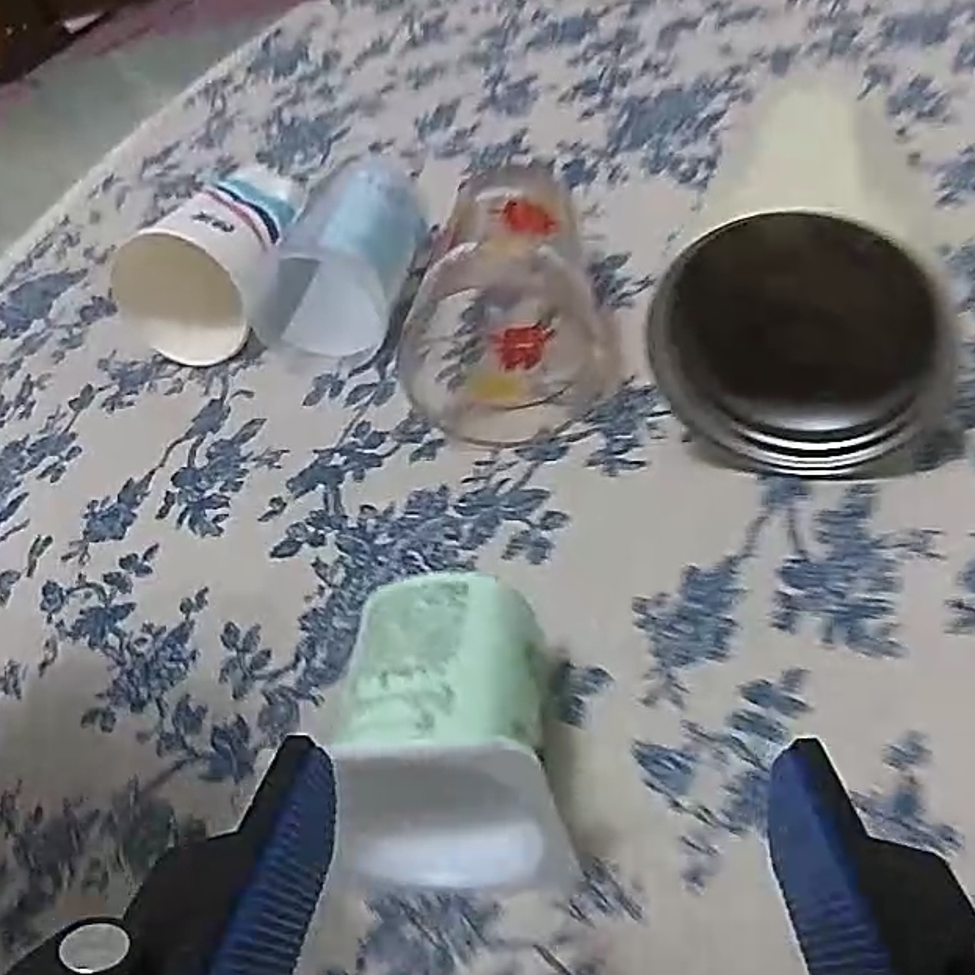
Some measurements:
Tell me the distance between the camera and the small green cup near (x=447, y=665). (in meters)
0.212 meters
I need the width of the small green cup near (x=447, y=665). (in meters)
0.046 meters
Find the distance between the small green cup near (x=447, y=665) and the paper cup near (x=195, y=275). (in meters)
0.249 meters
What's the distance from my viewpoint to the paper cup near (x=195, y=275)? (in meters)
0.378 meters
